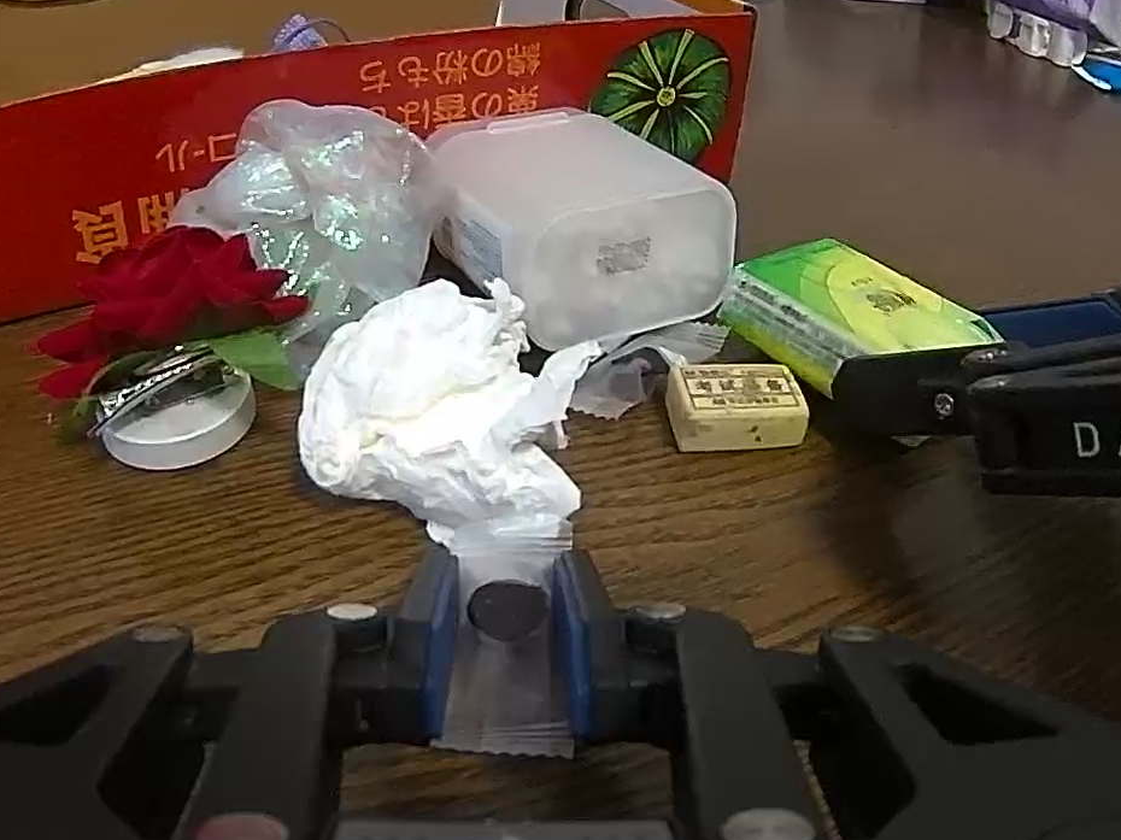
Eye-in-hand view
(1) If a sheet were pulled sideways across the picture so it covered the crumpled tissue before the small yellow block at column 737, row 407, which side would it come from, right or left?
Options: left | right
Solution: left
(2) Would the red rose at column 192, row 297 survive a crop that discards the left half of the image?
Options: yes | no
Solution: no
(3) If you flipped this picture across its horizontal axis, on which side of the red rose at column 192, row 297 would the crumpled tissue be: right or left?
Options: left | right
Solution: right
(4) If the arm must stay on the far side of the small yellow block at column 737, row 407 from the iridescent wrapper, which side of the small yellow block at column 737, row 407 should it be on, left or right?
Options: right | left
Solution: right
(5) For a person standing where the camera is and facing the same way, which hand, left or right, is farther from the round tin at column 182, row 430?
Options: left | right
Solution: right
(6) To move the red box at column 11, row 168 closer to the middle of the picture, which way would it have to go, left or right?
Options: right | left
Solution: right
